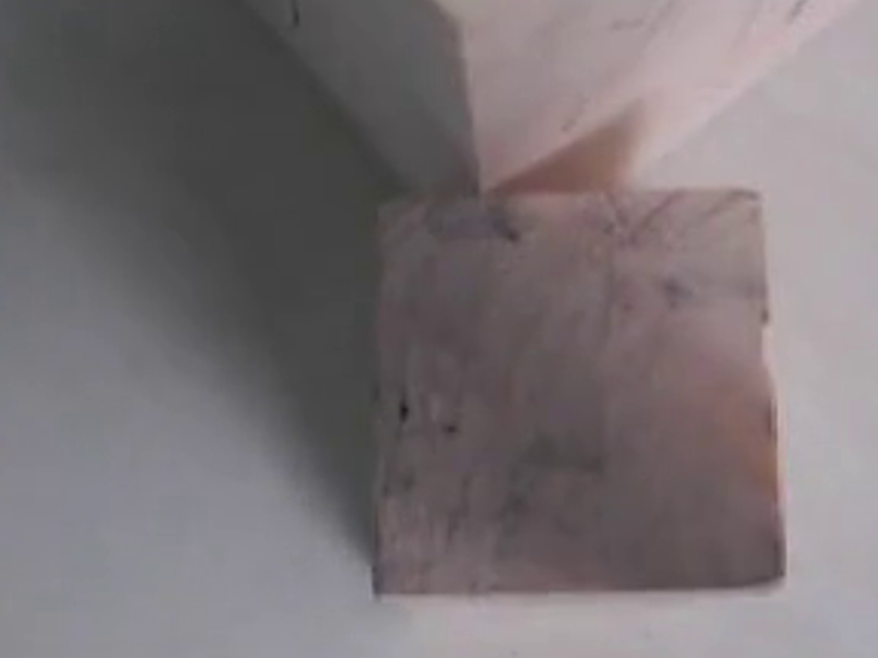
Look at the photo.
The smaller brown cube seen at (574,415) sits 141 millimeters from the camera.
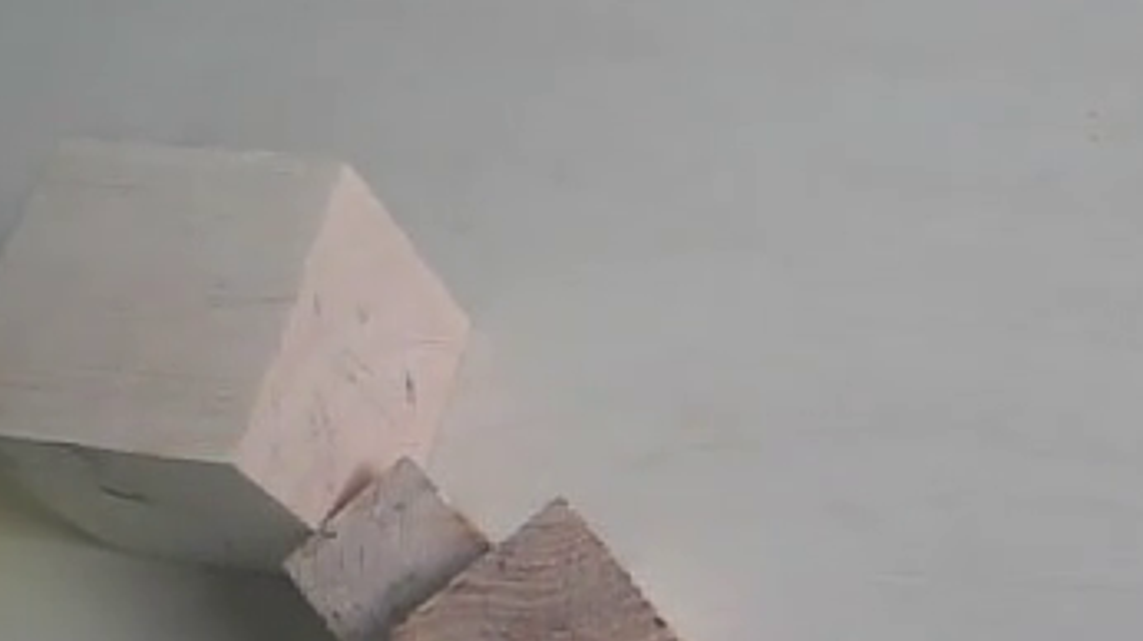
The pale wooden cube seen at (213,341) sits 361 millimeters from the camera.
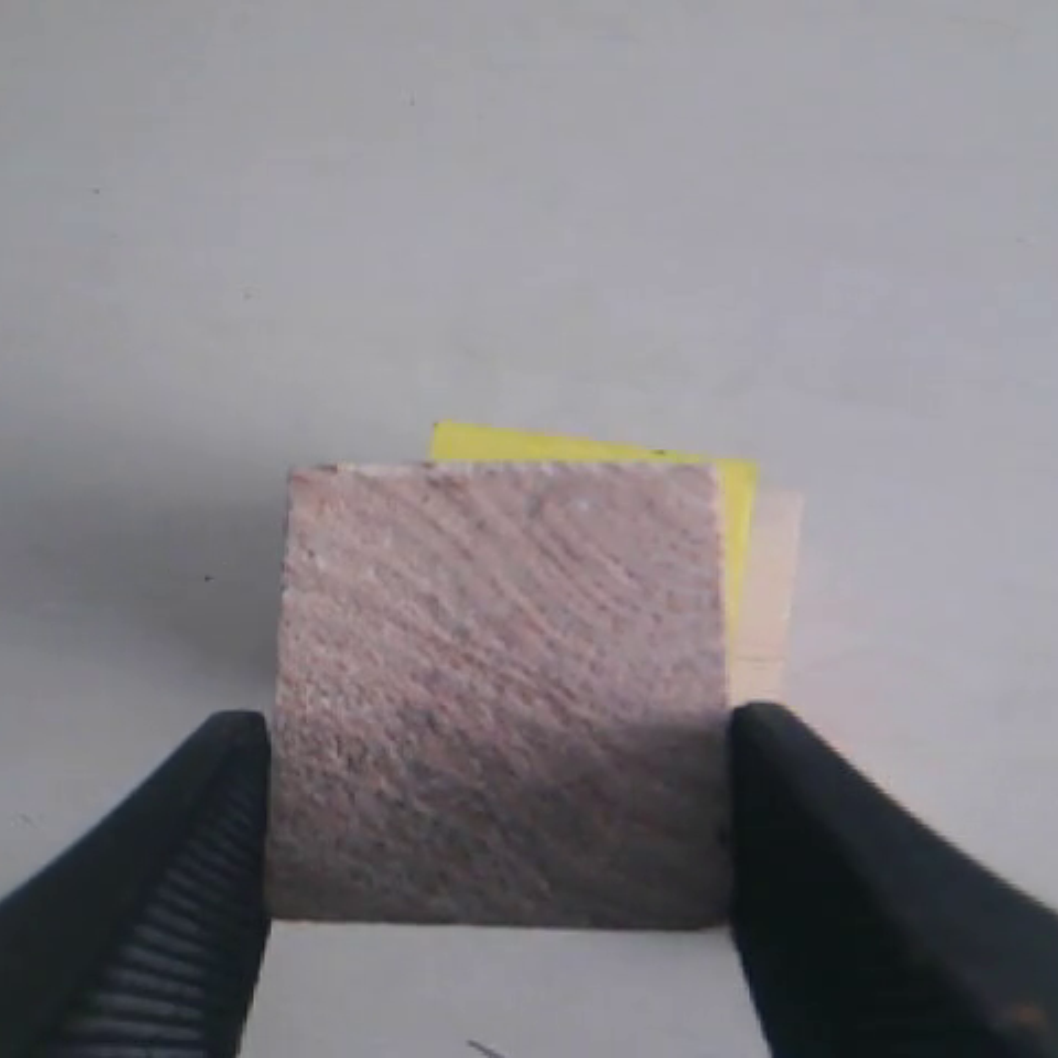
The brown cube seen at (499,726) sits 109 millimeters from the camera.
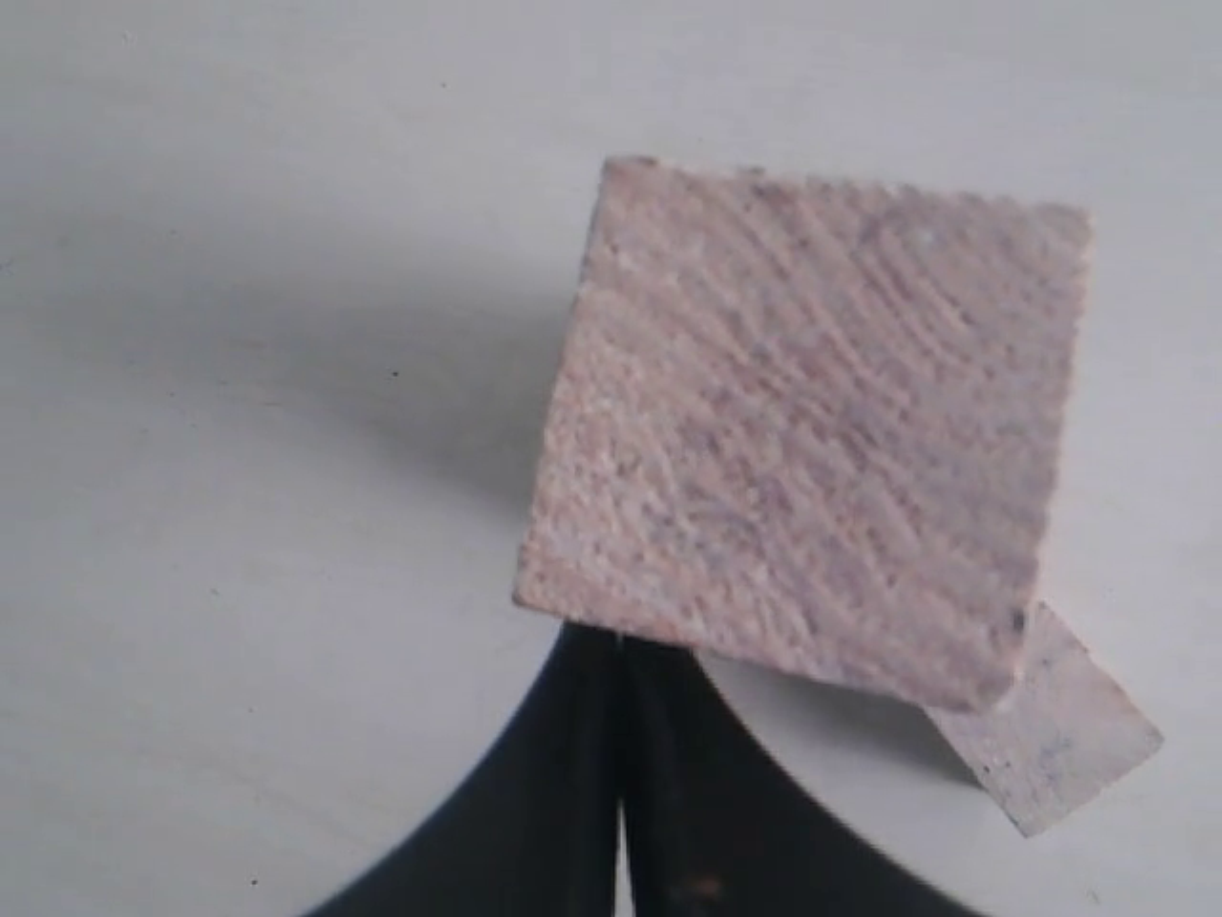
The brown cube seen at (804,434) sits 94 millimeters from the camera.
